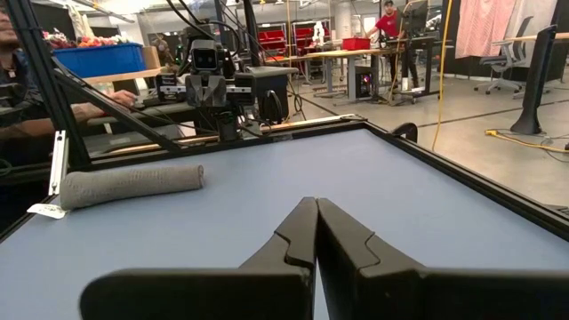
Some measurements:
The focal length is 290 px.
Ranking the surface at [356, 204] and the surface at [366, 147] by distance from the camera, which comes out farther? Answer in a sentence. That's the surface at [366, 147].
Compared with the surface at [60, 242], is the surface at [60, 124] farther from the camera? yes
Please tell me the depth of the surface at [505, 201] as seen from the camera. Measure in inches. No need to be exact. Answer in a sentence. I'd say 15 inches.
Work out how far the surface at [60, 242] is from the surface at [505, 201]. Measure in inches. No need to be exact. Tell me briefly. About 25 inches.
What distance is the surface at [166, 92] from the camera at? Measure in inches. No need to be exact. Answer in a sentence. It's about 23 inches away.
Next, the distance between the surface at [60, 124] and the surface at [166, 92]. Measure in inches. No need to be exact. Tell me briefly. Looks like 9 inches.
